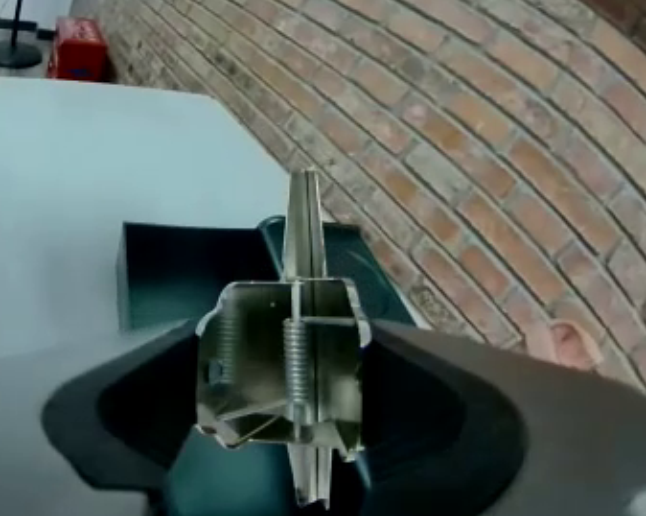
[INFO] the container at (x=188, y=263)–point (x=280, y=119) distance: 18.5 inches
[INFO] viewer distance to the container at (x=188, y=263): 9.9 inches
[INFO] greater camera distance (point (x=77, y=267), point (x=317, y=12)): point (x=317, y=12)
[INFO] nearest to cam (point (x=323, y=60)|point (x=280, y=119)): point (x=323, y=60)
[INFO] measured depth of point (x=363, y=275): 12.7 inches
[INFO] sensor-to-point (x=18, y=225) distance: 7.0 inches
